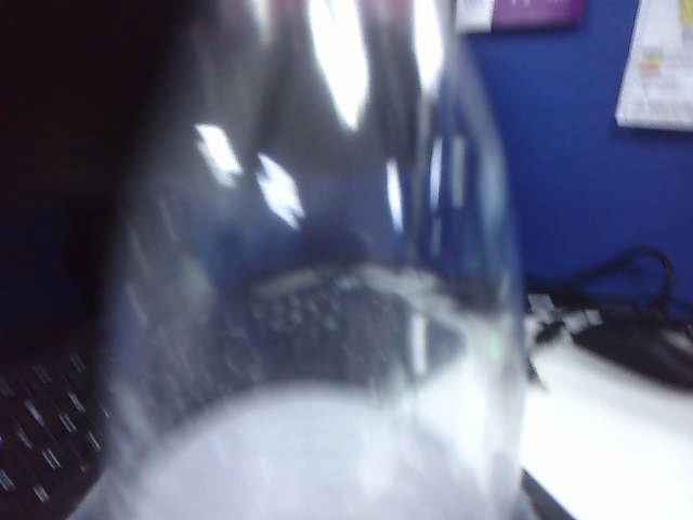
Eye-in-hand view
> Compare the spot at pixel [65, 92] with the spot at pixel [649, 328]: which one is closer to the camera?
the spot at pixel [65, 92]
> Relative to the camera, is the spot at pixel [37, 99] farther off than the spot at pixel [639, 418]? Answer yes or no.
no
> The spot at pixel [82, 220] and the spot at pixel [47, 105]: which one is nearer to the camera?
the spot at pixel [47, 105]
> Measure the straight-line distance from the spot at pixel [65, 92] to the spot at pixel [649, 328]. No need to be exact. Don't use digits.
forty-four centimetres
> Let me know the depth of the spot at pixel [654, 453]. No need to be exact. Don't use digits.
thirty-one centimetres
